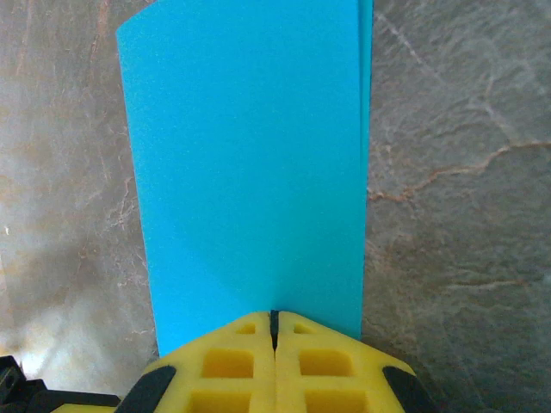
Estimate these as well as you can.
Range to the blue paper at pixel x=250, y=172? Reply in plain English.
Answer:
Measured from the camera, the blue paper at pixel x=250, y=172 is 91 millimetres away.
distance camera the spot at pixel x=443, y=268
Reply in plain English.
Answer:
As far as I can tell, the spot at pixel x=443, y=268 is 62 millimetres from the camera.
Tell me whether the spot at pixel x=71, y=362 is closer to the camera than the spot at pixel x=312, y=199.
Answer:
No.
